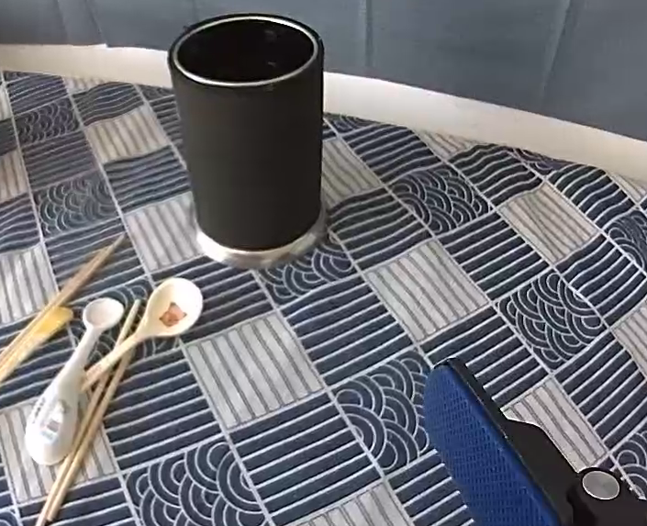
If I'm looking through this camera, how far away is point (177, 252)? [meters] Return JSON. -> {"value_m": 0.448}
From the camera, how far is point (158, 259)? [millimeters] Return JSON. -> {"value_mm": 442}
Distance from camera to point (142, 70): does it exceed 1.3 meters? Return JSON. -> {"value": false}
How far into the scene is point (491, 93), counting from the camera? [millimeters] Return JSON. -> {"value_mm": 572}
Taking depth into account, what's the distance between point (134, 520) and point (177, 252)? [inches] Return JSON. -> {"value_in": 8.7}
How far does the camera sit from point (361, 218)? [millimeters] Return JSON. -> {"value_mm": 480}
